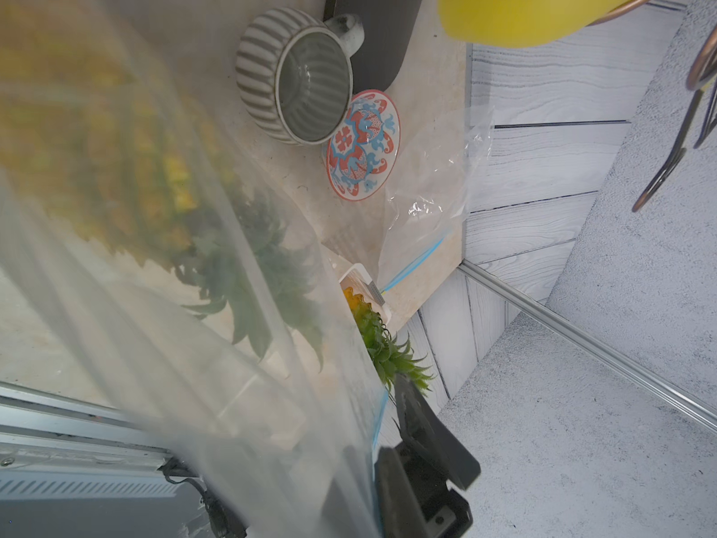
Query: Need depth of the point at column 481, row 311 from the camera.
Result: Approximately 88.2 centimeters
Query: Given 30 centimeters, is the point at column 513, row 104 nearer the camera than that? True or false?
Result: False
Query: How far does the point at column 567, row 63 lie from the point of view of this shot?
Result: Approximately 43.7 centimeters
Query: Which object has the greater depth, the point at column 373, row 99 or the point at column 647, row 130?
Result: The point at column 647, row 130
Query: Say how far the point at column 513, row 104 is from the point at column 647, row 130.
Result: Approximately 18.7 centimeters
